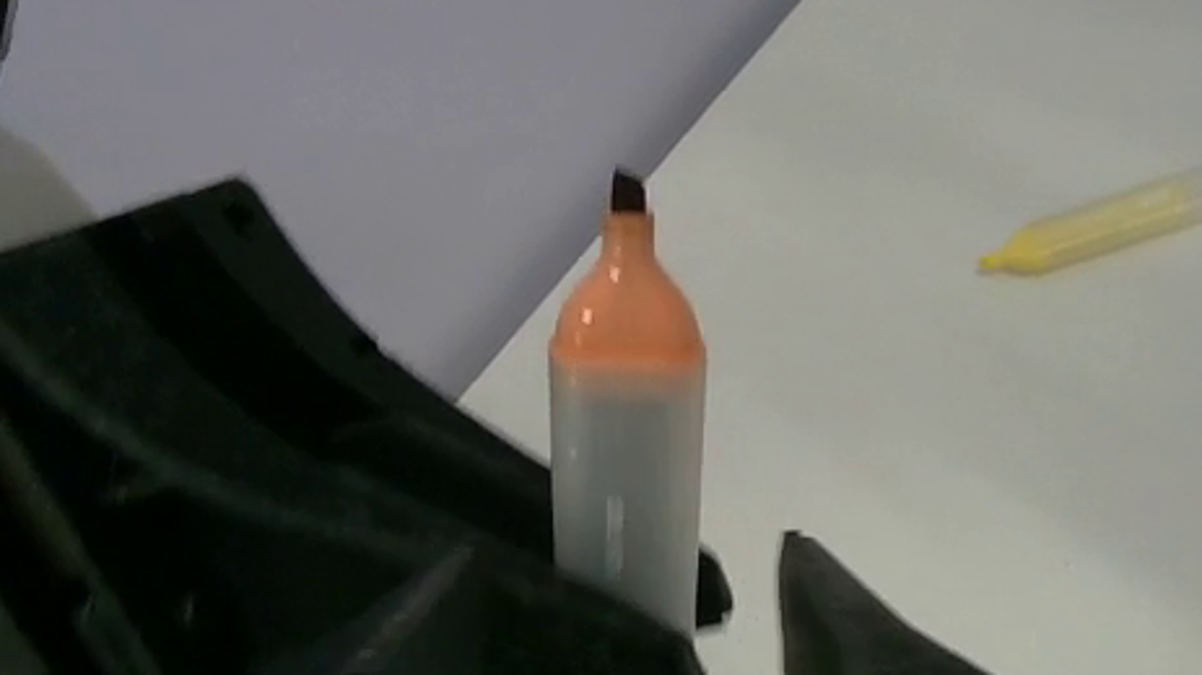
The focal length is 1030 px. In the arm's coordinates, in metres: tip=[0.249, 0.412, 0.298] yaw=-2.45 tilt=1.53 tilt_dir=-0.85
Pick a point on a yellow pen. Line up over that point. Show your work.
Yellow pen: at (1195, 196)
Where the gripper would land: (673, 592)
Gap right in the picture ≈ 0.102 m
Gap up in the picture ≈ 0.253 m
Picture right, in the arm's axes = (cos(yaw), sin(yaw)) = (cos(-2.45), sin(-2.45)) = (-0.770, -0.638)
Picture up, in the arm's axes = (-sin(yaw), cos(yaw)) = (0.638, -0.770)
Move = gap right · picture right + gap up · picture up = 0.102 · (-0.770, -0.638) + 0.253 · (0.638, -0.770) = (0.083, -0.260) m
New position = tip + move = (0.249, 0.412) + (0.083, -0.260) = (0.332, 0.152) m
Distance to move = √(0.083² + (-0.260)²) = 0.273 m
Already lined up (within 0.02 m)? 0.273 ≥ 0.02, so no
